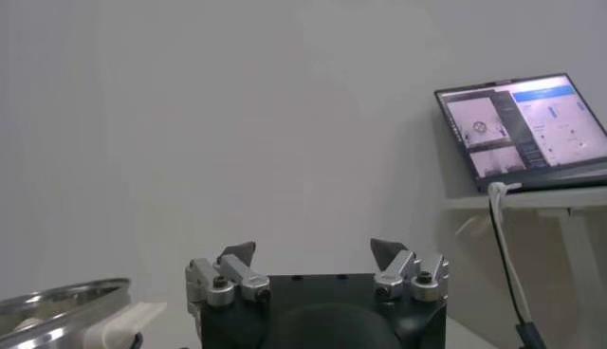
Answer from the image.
### Which object has the greater depth, point (514,35) or the laptop at (522,123)?
Point (514,35), I'd say.

### Depth to point (459,253), please.
71.3 centimeters from the camera.

### How much distance separates the camera from point (322,151)?
About 69.1 centimeters from the camera.

### So how far away from us is point (345,263) in this picture?
Roughly 67.9 centimeters from the viewpoint.

### For this image, determine the depth of point (229,218).
Looks like 65.0 centimeters.

